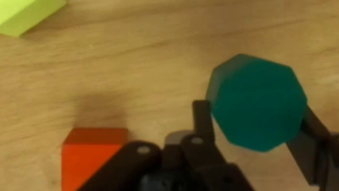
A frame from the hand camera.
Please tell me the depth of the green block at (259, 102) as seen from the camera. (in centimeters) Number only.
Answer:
14
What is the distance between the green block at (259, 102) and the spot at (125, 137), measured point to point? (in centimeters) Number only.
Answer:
8
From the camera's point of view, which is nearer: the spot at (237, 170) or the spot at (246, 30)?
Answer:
spot at (237, 170)
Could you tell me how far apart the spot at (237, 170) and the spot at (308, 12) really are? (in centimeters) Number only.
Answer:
14
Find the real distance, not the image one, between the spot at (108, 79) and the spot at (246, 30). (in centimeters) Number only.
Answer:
8
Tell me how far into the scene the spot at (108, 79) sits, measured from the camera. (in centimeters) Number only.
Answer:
21
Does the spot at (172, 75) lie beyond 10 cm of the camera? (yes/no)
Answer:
yes
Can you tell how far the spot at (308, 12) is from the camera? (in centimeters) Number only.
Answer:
20
